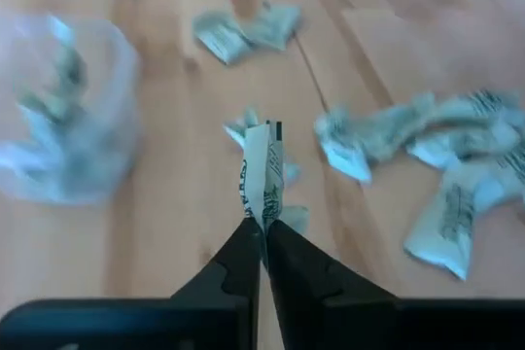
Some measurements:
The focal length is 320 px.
the packet @ (440, 149) end-to-end length	2.1 inches.
